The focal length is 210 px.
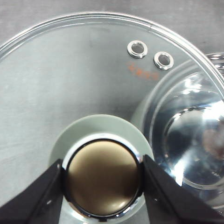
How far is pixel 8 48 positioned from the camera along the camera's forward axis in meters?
0.165

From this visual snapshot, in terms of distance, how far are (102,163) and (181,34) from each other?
43.7 centimetres

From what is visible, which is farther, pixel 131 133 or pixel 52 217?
pixel 131 133

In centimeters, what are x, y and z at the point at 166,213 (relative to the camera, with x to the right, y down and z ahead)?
(1.8, 3.3, 7.0)

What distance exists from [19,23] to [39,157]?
29.5 centimetres

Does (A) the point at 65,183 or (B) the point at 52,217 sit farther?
(A) the point at 65,183

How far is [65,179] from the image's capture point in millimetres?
93

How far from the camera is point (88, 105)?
419mm

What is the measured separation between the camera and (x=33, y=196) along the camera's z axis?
0.071 metres

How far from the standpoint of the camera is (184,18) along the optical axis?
0.465m

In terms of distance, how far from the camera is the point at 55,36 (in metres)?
0.456

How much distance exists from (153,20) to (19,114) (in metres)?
0.343

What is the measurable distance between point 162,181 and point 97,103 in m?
0.347

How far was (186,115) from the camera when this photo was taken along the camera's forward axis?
37.2 centimetres

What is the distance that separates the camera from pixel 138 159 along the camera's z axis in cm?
9.5

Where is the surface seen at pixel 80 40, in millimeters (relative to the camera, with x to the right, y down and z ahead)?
(-68, -153, 453)
